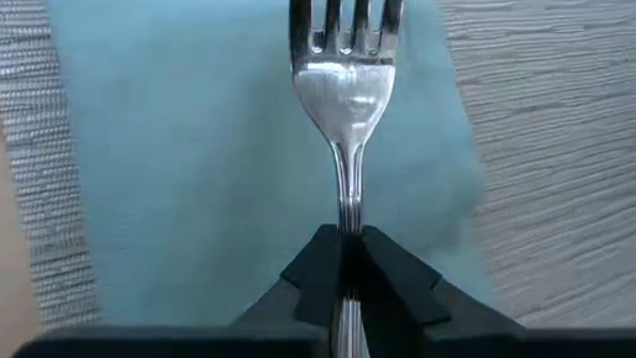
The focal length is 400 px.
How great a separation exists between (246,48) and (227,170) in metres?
0.043

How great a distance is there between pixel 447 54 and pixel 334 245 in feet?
0.371

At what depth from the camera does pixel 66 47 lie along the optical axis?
0.387 ft

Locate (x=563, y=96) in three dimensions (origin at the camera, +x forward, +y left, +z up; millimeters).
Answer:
(189, -116, 39)

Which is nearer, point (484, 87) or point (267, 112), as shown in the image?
point (267, 112)

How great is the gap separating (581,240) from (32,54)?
0.734 feet

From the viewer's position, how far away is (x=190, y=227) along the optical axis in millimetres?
125

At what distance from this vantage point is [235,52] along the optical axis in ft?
0.441

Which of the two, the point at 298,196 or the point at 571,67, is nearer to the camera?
the point at 298,196

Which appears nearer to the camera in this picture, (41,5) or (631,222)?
(41,5)

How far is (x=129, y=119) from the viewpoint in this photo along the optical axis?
12.0 cm

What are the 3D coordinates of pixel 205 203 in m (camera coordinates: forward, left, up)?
(0.127, 0.036, -0.008)

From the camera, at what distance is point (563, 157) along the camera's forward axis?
0.604 feet

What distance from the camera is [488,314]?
0.206 ft

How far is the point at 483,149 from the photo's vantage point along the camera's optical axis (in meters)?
0.168

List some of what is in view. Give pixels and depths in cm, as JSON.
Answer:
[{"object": "silver fork", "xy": [343, 94], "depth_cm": 10.3}, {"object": "teal napkin", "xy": [159, 143], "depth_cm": 12.3}]

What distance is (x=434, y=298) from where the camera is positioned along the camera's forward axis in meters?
0.067

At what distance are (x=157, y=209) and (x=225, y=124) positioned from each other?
34 mm
